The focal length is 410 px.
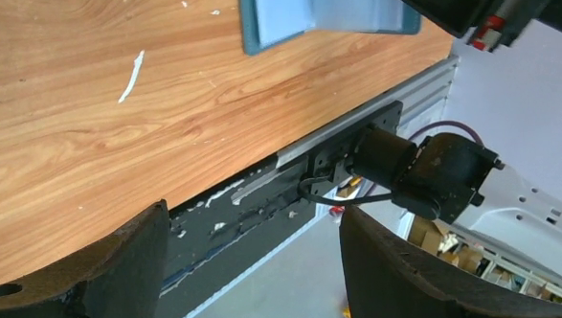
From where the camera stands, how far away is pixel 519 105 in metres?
0.669

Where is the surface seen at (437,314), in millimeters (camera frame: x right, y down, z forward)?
(27, 27, 71)

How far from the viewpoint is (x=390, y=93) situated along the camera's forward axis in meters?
0.547

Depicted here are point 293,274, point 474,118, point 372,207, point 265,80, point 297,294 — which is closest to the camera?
point 265,80

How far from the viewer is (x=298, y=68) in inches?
14.33

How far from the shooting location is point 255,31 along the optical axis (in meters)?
0.299

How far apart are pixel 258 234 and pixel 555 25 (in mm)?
297

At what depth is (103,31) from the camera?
21.6 cm

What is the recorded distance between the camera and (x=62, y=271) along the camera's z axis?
82 mm

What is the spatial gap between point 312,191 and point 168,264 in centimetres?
18.9

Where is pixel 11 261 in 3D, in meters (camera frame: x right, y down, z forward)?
(-0.154, 0.058, 0.225)

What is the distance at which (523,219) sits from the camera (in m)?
0.402

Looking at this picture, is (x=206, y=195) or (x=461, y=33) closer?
(x=461, y=33)

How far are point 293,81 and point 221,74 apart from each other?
0.293ft

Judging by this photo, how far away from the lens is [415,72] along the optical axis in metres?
0.581

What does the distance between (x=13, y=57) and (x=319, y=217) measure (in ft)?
1.313

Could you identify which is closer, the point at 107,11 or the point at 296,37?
the point at 107,11

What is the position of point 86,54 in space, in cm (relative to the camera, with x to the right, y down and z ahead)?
(-10.3, -5.5, 21.3)

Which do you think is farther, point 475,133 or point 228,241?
point 475,133

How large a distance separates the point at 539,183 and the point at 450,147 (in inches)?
14.02

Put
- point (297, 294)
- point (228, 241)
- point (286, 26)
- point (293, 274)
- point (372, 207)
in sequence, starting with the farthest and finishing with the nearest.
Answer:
1. point (372, 207)
2. point (297, 294)
3. point (293, 274)
4. point (228, 241)
5. point (286, 26)

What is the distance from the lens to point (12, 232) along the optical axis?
219 millimetres

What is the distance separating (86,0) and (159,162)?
11.6 centimetres
